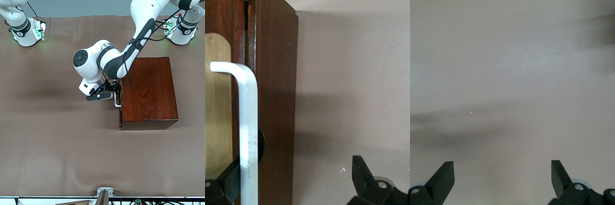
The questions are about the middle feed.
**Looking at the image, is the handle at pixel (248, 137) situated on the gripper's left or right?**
Left.

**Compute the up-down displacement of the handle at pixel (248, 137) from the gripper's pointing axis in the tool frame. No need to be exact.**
4 centimeters up.

